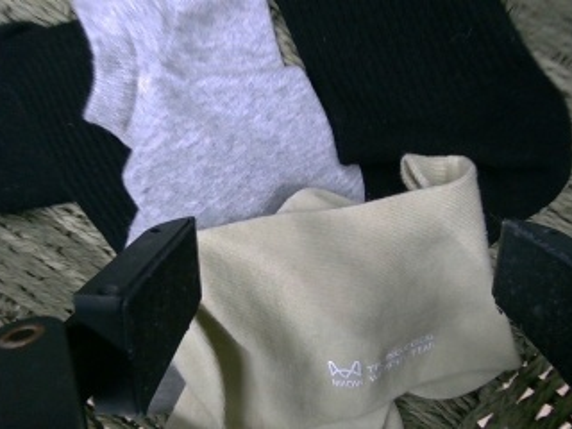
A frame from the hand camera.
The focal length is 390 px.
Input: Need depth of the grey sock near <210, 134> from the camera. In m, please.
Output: That's 0.140 m.
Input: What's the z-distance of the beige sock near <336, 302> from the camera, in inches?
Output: Close to 5.2 in.
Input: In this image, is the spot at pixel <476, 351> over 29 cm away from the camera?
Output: Nope.
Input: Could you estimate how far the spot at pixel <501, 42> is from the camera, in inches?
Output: Roughly 5.3 in.
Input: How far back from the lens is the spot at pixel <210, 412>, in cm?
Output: Somewhere near 14.0 cm.
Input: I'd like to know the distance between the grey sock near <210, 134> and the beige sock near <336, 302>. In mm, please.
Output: Approximately 74 mm.
